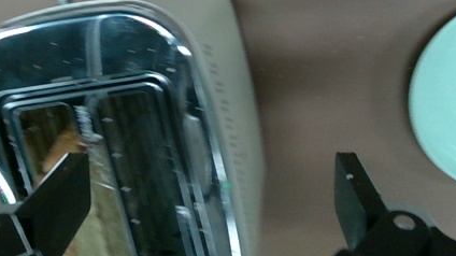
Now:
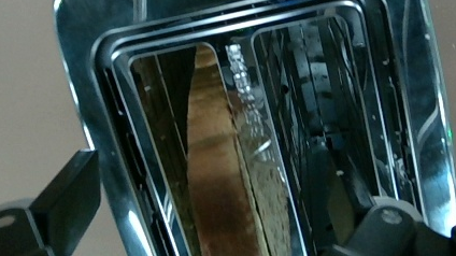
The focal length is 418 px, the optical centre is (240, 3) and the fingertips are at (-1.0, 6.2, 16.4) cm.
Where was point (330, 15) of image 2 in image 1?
[141, 91]
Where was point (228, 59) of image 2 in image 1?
[77, 114]
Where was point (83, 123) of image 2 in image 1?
out of view
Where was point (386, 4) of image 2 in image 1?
[173, 87]
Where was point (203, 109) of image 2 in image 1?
[64, 145]
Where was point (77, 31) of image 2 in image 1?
out of view
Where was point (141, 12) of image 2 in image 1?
[22, 81]
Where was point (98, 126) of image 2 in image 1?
out of view
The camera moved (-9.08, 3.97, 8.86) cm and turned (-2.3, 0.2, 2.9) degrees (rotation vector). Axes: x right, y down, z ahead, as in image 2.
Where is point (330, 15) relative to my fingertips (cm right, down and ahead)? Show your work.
Same point in image 1: (141, 91)
Lens distortion: small
With the camera's turn undone = (141, 91) rotated by (2.3, -0.2, -2.9) degrees = (144, 79)
Disparity in x = 144 - 330 = -186 px
Pixels from centre = 144 - 240 = -96 px
Depth = (focal length * move right - pixels from centre * move ahead) / disparity = (418 * (-9.08) - (-96) * 8.86) / (-186) = (-3795.44 - (-850.56)) / (-186) = -2944.88 / (-186) = 15.8 cm
Right of the camera = (x - centre x) * depth / focal length = (330 - 240) * 15.8 / 418 = 3.4 cm
Down from the camera = (y - centre y) * depth / focal length = (15 - 3) * 15.8 / 418 = 0.5 cm
Offset = (right, down, depth) - fingertips = (3.4, 0.5, 15.8) - (-1.0, 6.2, 16.4) = (4.4, -5.7, -0.6) cm
If I closed now, would that point be between the fingertips? no
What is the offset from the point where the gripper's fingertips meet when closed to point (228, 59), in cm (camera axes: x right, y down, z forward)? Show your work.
Same point in image 1: (77, 114)
Lens distortion: small
With the camera's turn undone = (77, 114) rotated by (2.3, -0.2, -2.9) degrees = (82, 104)
Disparity in x = 82 - 228 = -146 px
Pixels from centre = 82 - 240 = -158 px
Depth = (focal length * move right - pixels from centre * move ahead) / disparity = (418 * (-9.08) - (-158) * 8.86) / (-146) = (-3795.44 - (-1399.88)) / (-146) = -2395.56 / (-146) = 16.4 cm
Right of the camera = (x - centre x) * depth / focal length = (228 - 240) * 16.4 / 418 = -0.5 cm
Down from the camera = (y - centre y) * depth / focal length = (59 - 3) * 16.4 / 418 = 2.2 cm
Offset = (right, down, depth) - fingertips = (-0.5, 2.2, 16.4) - (-1.0, 6.2, 16.4) = (0.5, -4.0, 0.0) cm
If I closed now, would that point be between the fingertips? no
